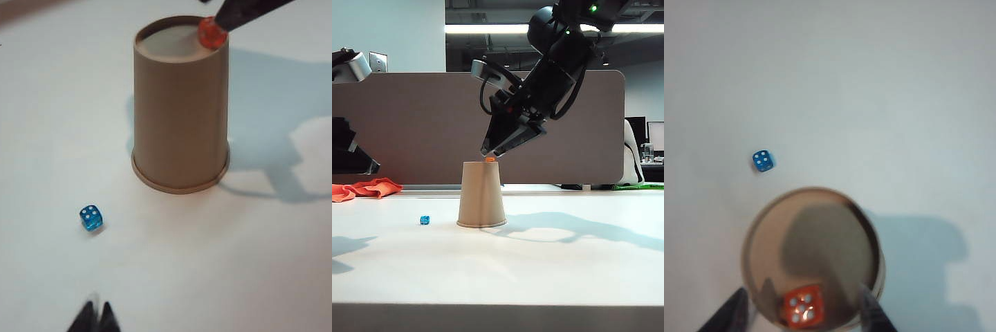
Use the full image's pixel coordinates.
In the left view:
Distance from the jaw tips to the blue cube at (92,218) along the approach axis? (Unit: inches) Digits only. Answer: 4.5
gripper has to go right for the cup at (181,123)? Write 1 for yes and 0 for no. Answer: 1
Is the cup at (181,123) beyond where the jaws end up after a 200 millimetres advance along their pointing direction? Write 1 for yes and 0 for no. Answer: 0
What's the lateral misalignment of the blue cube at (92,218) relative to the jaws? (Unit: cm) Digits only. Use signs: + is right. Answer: -1.6
